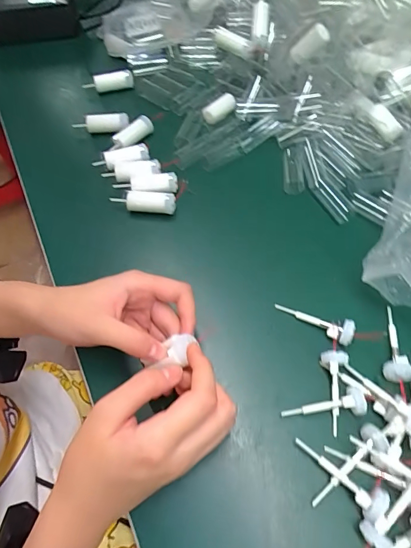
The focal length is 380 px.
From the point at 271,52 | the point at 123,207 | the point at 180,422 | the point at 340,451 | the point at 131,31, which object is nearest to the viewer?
the point at 180,422

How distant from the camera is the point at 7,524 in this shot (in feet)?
0.97

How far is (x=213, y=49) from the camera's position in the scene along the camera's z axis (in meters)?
0.51

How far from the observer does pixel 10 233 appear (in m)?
1.31

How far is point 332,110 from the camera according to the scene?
17.81 inches

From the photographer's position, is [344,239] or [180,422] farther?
[344,239]

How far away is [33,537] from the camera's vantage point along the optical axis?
0.24 metres

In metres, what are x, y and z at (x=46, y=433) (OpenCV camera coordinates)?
(-0.197, 0.198, 0.467)

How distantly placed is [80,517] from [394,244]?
308 mm

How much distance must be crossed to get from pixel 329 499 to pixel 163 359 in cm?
15.8

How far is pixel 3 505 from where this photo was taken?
0.37 metres

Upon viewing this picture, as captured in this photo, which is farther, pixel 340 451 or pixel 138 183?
pixel 138 183

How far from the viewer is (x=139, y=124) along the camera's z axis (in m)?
0.45

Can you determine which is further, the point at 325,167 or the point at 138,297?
the point at 325,167

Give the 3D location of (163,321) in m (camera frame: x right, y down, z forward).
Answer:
(-0.034, 0.038, 0.302)

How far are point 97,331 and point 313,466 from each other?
0.630 feet

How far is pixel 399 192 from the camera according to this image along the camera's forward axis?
37.5 centimetres

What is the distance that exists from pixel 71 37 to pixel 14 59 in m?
0.09

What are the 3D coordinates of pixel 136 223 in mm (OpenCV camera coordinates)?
(-133, -97, 727)

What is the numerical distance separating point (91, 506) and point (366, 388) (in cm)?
21.4

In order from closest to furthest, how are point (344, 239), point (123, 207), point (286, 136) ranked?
1. point (344, 239)
2. point (286, 136)
3. point (123, 207)

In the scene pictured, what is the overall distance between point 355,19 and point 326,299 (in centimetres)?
34.2

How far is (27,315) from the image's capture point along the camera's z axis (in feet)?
0.99
